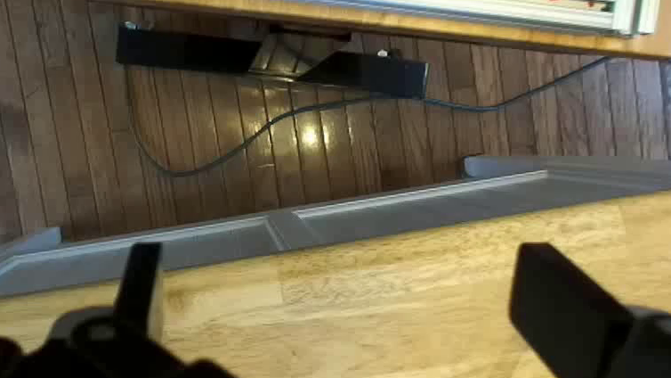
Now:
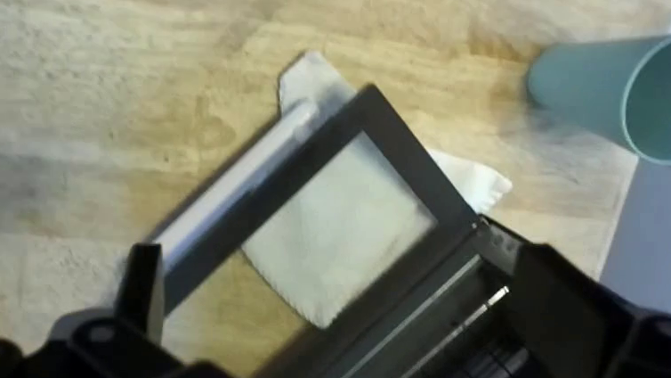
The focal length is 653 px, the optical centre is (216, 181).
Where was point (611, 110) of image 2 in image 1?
out of view
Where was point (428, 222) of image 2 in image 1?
out of view
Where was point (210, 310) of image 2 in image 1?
out of view
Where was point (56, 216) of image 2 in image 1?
out of view
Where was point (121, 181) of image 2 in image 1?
out of view
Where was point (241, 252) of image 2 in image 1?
out of view
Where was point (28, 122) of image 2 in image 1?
out of view
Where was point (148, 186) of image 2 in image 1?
out of view
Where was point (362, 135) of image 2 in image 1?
out of view
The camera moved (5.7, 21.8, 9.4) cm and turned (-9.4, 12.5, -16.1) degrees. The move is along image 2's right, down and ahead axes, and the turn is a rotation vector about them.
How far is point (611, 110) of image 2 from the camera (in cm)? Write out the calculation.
In image 1: out of view, so can't triangulate
Depth ≈ 44.6 cm
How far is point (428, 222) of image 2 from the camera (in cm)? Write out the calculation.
In image 1: out of view, so can't triangulate
Depth ≈ 54.9 cm
